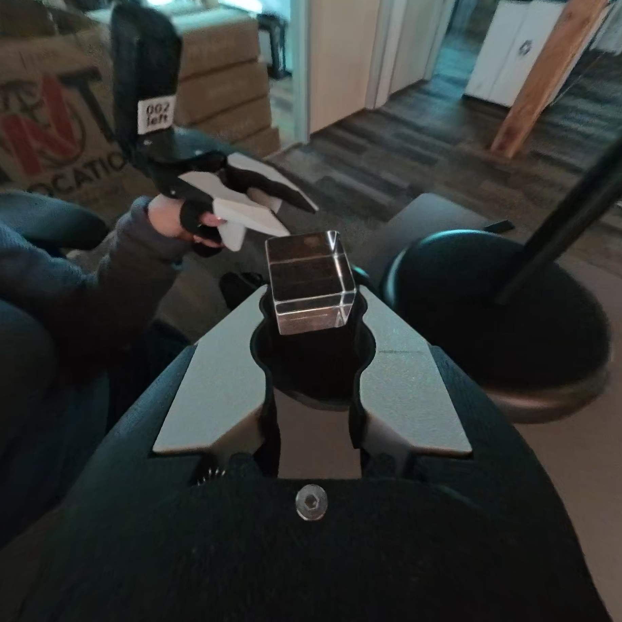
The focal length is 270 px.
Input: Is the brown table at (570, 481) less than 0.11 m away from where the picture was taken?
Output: No.
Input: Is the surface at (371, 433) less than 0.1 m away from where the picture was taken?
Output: Yes.
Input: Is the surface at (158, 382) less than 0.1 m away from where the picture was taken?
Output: Yes.
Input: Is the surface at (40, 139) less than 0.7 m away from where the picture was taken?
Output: No.
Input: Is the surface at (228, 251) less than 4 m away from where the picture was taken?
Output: Yes.
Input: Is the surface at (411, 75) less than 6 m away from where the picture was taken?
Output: Yes.
